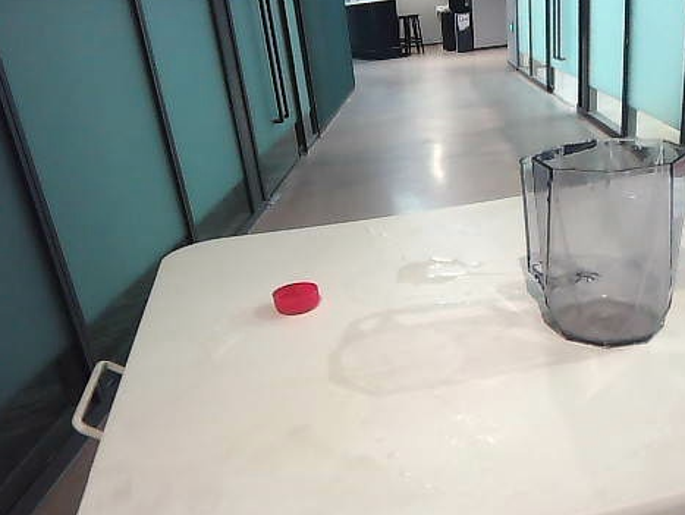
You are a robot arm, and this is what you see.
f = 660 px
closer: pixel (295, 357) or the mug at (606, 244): The mug at (606, 244)
